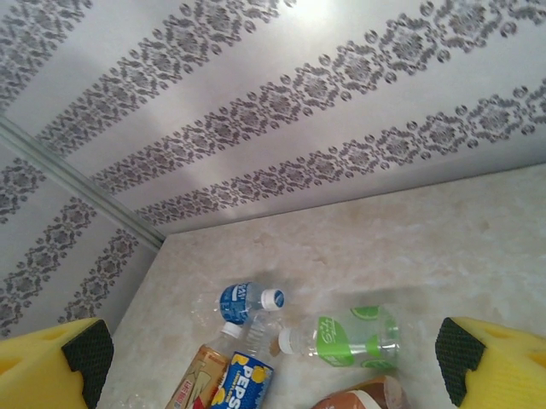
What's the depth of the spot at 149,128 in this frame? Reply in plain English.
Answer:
In this image, the depth of the spot at 149,128 is roughly 59.6 cm.
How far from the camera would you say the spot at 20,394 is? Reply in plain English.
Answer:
Seen from the camera, the spot at 20,394 lies at a depth of 6.3 cm.
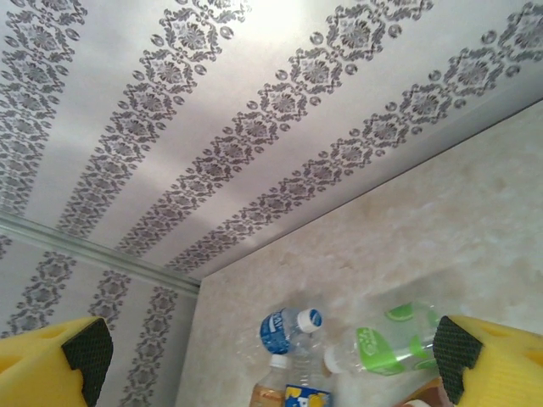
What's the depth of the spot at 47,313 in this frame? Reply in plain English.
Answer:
In this image, the depth of the spot at 47,313 is roughly 71.5 cm.
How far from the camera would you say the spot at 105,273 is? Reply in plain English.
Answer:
Seen from the camera, the spot at 105,273 lies at a depth of 82.2 cm.
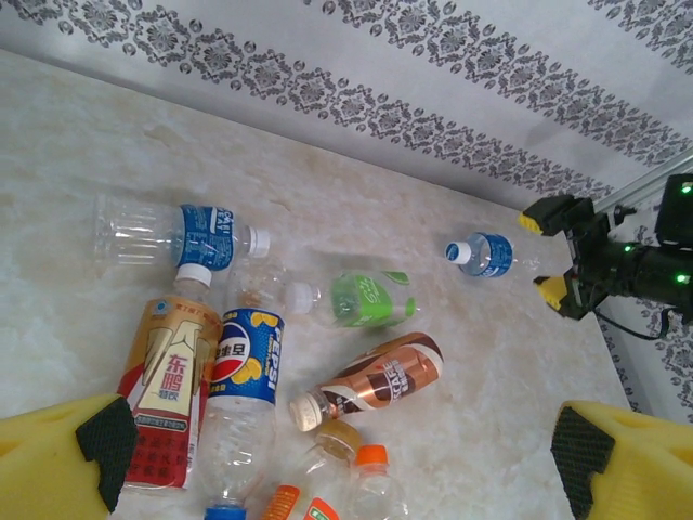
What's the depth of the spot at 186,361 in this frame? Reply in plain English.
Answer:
In this image, the depth of the spot at 186,361 is roughly 32.4 cm.
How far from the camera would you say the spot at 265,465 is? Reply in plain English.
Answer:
Seen from the camera, the spot at 265,465 lies at a depth of 34.4 cm.
